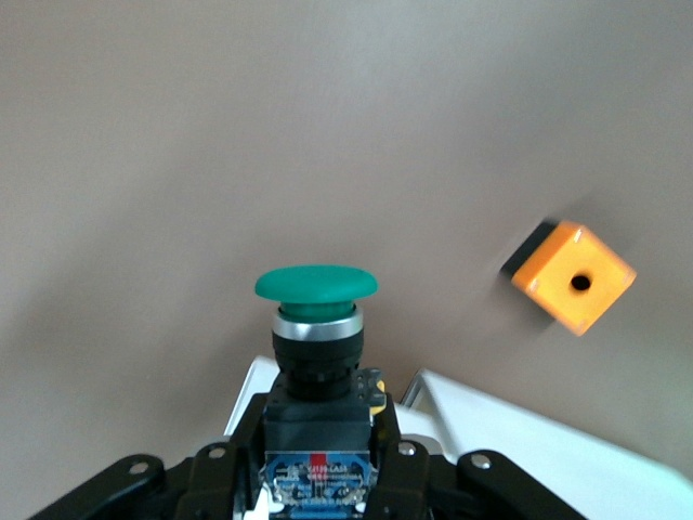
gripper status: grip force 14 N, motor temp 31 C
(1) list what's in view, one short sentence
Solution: There's a green push button, an orange and black box with a round hole, black gripper parts, white pieces at the bottom edge and a grey surface.
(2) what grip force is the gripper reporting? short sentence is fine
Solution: The gripper is reporting a grip force of 14 N.
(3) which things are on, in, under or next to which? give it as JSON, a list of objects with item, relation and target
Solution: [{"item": "green push button", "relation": "in", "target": "black gripper"}, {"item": "orange and black box", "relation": "on", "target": "grey surface"}]
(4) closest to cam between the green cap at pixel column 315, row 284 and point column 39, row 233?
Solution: The green cap at pixel column 315, row 284.
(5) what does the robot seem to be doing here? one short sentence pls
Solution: It seems to be handling a green push button, possibly to fit it into the orange box with a hole.
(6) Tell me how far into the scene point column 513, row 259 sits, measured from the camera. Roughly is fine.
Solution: ~435 millimetres.
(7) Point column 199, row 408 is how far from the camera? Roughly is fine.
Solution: ~467 millimetres.
